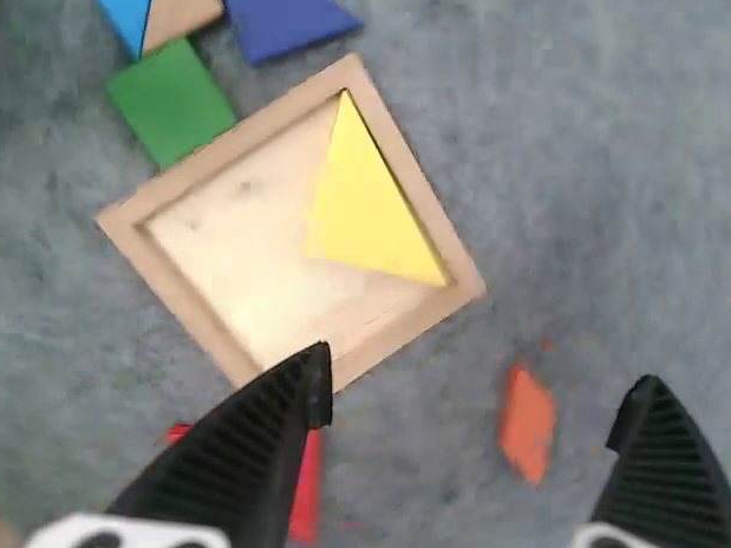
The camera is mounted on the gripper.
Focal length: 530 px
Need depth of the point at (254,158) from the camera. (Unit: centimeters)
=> Its depth is about 23.2 cm.
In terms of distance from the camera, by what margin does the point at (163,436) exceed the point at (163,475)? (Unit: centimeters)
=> Roughly 17.3 cm.
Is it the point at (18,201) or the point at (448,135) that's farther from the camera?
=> The point at (448,135), by depth.
